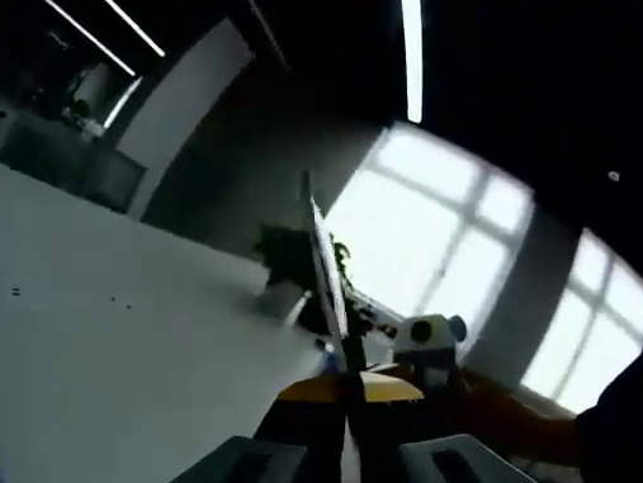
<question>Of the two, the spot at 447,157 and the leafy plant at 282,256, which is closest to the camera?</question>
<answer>the leafy plant at 282,256</answer>
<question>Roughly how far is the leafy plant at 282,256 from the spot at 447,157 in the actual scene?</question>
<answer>~7.2 ft</answer>
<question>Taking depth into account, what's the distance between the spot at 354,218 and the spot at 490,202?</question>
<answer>~4.3 ft</answer>
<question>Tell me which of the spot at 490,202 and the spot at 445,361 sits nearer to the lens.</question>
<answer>the spot at 445,361</answer>
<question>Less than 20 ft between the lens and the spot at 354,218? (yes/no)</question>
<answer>yes</answer>
